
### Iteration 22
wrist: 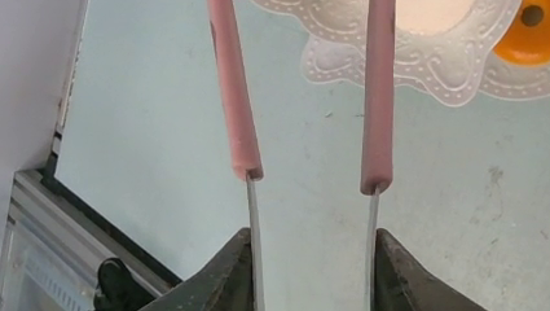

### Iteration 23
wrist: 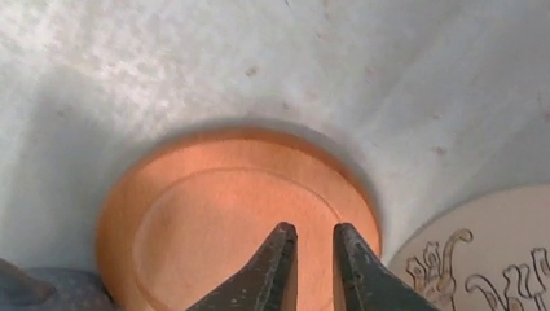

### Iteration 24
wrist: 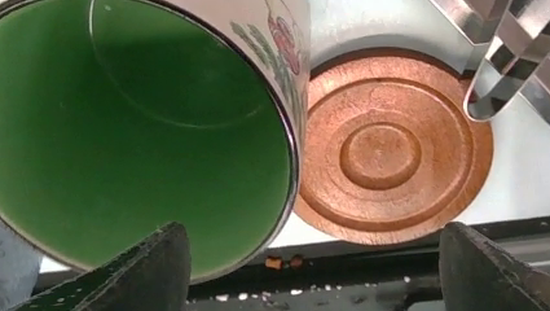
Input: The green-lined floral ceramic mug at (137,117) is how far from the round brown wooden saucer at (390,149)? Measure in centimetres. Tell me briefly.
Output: 12.1 centimeters
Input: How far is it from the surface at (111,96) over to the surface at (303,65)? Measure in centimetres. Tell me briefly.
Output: approx 9.2 centimeters
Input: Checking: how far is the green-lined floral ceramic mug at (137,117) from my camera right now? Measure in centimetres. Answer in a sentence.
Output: I'd say 24.3 centimeters.
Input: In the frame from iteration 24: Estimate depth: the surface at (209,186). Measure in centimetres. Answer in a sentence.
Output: The depth is 21.9 centimeters.
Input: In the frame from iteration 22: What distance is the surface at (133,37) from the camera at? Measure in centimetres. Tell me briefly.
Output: Estimated at 63.0 centimeters.
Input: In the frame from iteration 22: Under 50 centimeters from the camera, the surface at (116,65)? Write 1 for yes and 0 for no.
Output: 0
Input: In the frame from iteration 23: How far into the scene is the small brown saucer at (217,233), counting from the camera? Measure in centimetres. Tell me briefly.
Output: Roughly 17.2 centimeters from the viewpoint.
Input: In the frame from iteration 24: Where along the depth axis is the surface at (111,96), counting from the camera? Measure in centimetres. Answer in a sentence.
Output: The depth is 24.1 centimeters.
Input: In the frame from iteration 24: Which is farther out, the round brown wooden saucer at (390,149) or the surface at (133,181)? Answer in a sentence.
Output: The round brown wooden saucer at (390,149) is the farther one.
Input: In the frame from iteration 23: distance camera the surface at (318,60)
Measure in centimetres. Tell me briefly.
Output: About 15.1 centimeters.
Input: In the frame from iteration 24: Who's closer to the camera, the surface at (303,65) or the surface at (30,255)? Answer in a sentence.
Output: That's the surface at (303,65).
